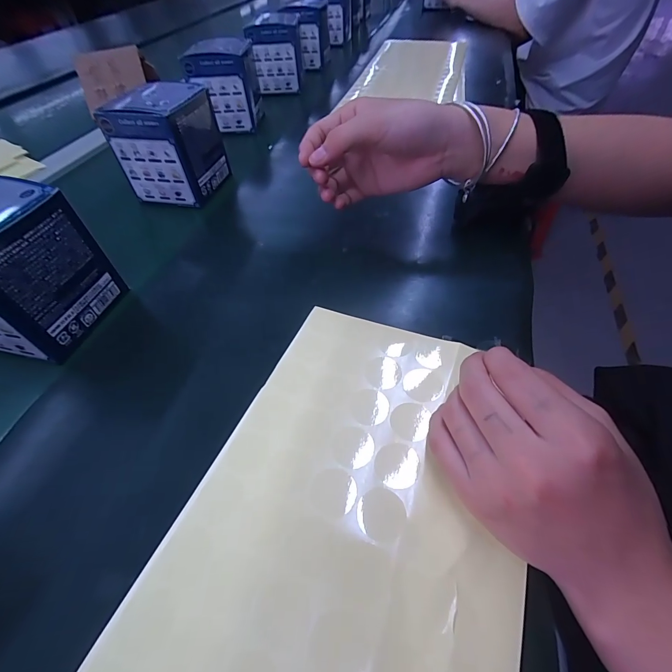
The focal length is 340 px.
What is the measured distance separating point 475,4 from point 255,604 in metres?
1.280

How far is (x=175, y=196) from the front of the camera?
368mm

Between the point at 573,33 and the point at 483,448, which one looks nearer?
the point at 483,448

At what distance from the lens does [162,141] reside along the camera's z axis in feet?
1.054

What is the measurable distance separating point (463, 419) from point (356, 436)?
64 mm

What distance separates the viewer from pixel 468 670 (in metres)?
0.134

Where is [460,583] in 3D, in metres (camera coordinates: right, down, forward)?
(0.056, 0.111, 0.154)

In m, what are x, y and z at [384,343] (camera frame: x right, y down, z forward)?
(0.034, 0.005, 0.242)

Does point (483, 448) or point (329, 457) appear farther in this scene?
point (329, 457)

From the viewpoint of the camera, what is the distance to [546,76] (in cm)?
93.9

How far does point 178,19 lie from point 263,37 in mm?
925

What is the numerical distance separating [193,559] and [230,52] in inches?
21.35

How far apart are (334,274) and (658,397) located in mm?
308

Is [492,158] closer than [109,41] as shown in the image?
Yes

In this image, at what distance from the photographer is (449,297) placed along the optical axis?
26.8cm

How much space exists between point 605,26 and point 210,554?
51.18 inches

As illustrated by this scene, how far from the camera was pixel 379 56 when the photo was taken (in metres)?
0.725

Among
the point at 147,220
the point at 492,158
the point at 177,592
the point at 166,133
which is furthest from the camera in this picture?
the point at 147,220

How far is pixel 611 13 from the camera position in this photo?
32.03 inches

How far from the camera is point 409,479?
184 mm

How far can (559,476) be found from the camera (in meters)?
0.128

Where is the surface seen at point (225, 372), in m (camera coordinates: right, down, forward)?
(-0.075, 0.025, 0.232)

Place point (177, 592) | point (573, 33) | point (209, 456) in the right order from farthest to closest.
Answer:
point (573, 33) > point (209, 456) > point (177, 592)
